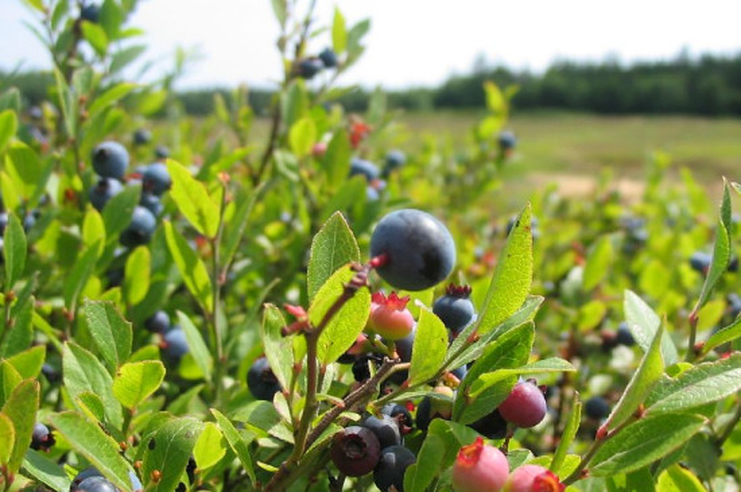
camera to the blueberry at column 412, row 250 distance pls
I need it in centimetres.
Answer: ~11.3 centimetres
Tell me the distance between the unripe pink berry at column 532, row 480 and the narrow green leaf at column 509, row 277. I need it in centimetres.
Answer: ~2.2 centimetres
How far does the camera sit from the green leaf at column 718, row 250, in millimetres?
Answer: ~132 millimetres
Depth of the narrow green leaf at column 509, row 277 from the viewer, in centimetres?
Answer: ~11.8 centimetres
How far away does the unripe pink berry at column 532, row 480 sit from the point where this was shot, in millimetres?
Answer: ~111 millimetres
